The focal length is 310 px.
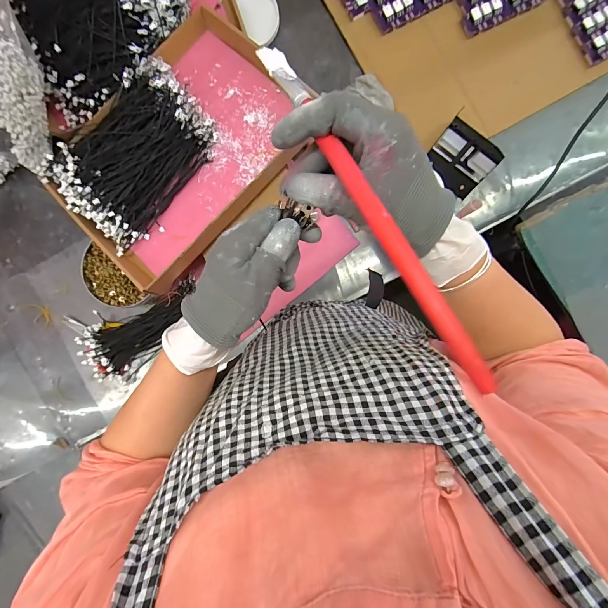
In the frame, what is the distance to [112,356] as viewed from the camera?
598 mm

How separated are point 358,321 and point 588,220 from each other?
0.571 m

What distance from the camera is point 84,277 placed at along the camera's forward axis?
1.871 ft

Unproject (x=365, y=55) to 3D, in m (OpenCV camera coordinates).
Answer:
(0.121, -0.491, 0.603)

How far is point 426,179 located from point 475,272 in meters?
0.095

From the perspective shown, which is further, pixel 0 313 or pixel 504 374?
pixel 0 313

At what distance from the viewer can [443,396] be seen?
0.200 meters

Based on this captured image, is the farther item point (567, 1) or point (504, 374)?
point (567, 1)

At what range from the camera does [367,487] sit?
17.4 cm

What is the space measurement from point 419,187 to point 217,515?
23.7cm

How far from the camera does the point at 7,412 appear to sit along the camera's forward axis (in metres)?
0.631

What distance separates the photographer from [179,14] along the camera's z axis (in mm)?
554

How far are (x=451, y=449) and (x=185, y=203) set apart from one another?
0.533m

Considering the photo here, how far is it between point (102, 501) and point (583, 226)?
829mm

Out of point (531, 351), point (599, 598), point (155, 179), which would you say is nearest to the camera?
point (599, 598)

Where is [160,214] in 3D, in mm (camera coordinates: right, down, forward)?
(-250, -157, 535)

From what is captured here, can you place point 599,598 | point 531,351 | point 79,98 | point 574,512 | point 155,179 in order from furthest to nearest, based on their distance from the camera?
1. point 79,98
2. point 155,179
3. point 531,351
4. point 574,512
5. point 599,598

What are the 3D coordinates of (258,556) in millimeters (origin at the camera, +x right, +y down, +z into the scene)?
(-24, 133, 160)

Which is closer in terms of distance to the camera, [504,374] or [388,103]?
[504,374]

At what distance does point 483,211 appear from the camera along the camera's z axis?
1.975ft

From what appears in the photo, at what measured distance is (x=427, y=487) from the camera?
15.9cm

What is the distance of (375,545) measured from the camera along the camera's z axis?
0.151 metres

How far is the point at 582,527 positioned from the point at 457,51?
0.744 m
